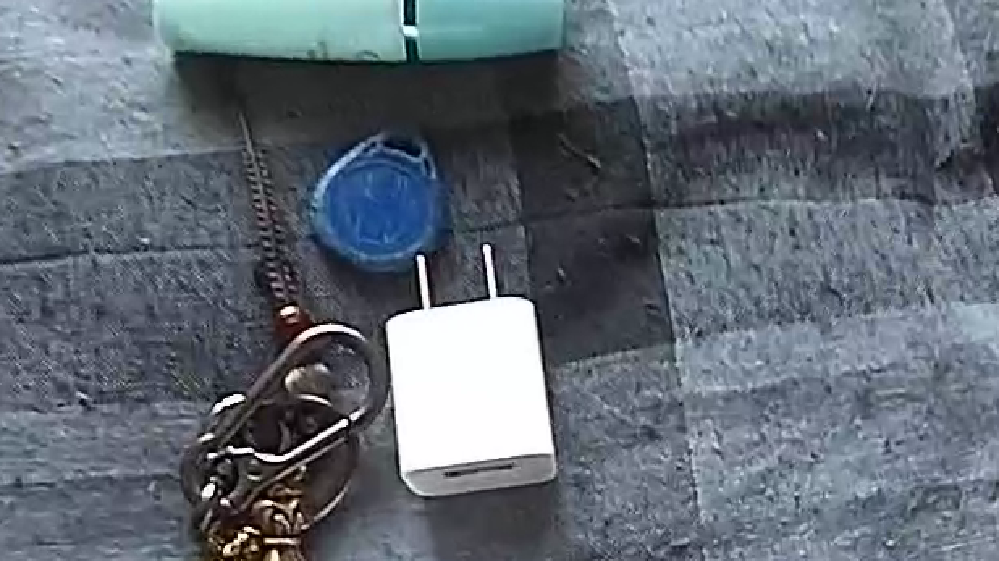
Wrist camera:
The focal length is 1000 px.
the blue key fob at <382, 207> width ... 3 cm.
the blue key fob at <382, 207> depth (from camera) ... 20 cm.
